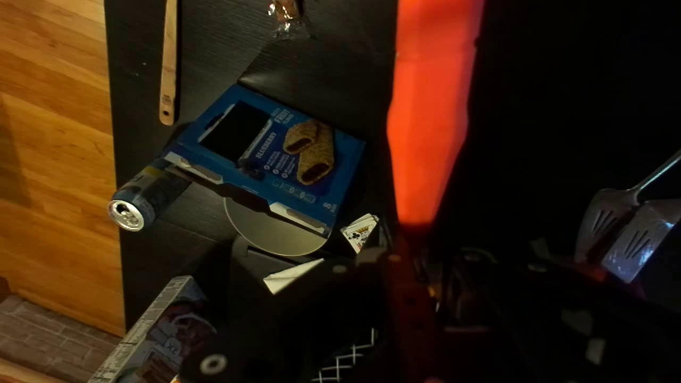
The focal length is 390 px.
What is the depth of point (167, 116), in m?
0.587
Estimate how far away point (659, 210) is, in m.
0.496
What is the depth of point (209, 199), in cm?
69.1
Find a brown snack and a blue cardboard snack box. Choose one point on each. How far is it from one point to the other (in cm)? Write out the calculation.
Brown snack: pixel (315, 160), depth ≈ 48.7 cm
Blue cardboard snack box: pixel (256, 147), depth ≈ 47.1 cm
Offset across the image ≈ 7.2 cm
Depth offset = 48.7 − 47.1 = 1.6 cm
Total distance = √(offset across the image² + depth offset²) = √(7.2² + 1.6²) = 7.4 cm
